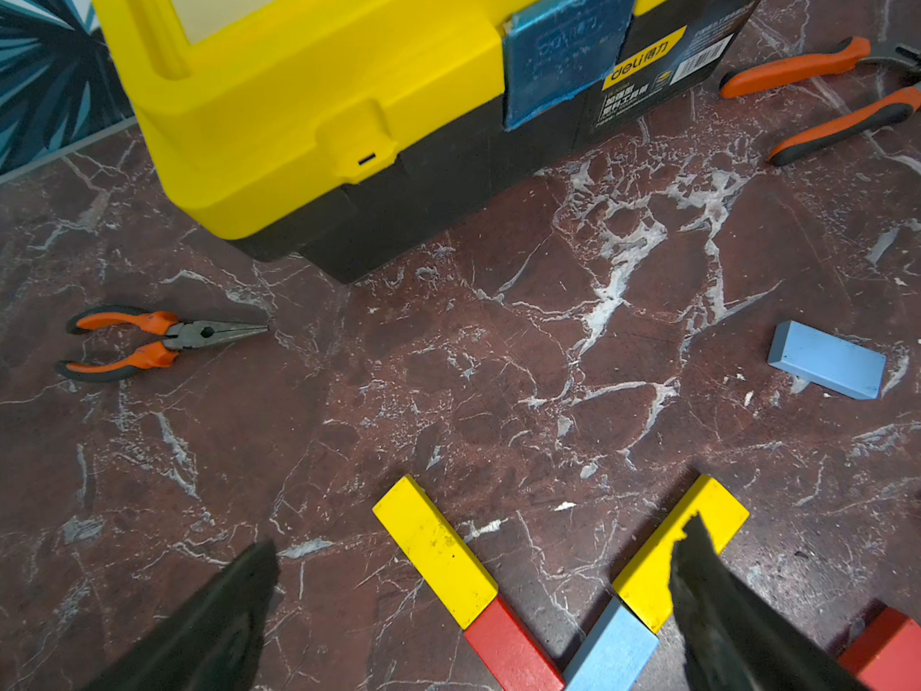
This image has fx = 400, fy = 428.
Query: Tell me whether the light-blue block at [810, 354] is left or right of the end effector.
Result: Confirmed: right.
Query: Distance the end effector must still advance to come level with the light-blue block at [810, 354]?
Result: Roughly 16.6 centimetres.
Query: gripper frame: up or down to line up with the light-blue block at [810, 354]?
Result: The gripper should go down.
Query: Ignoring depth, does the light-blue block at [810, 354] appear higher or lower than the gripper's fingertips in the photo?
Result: The light-blue block at [810, 354] is higher in the photo.
